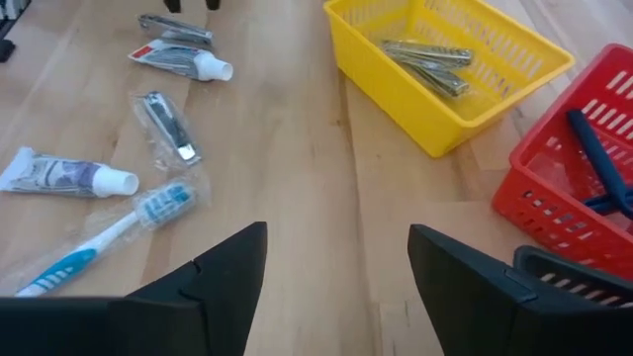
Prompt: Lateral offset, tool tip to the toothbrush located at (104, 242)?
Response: It's 142 mm left.

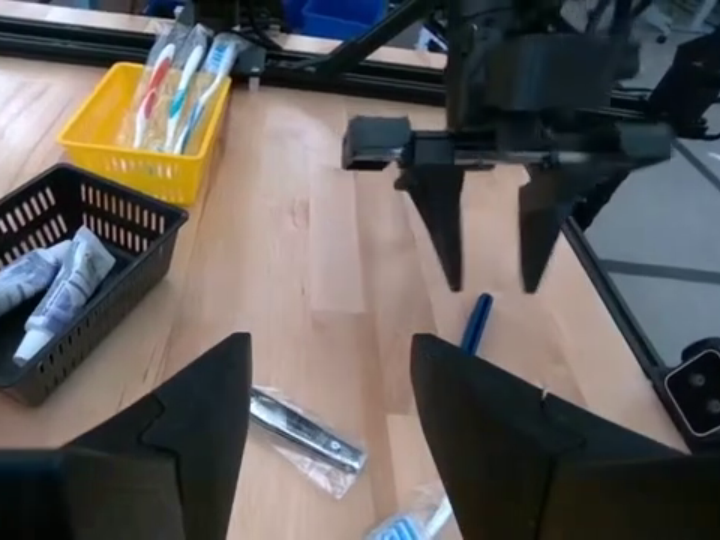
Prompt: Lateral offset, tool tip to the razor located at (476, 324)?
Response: It's 122 mm right.

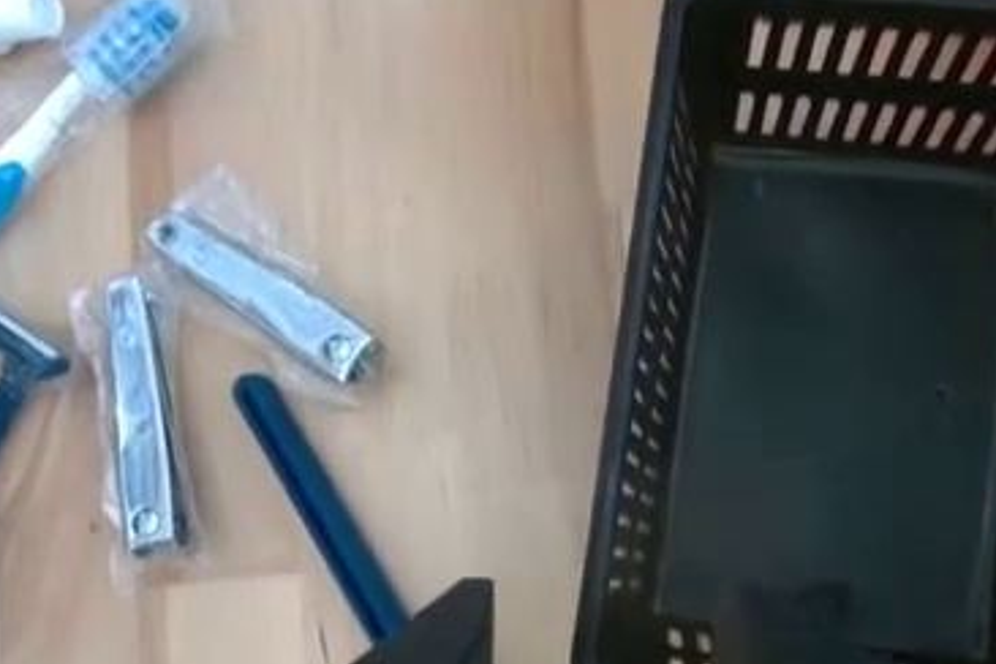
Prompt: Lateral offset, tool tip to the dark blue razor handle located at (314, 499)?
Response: It's 71 mm left.

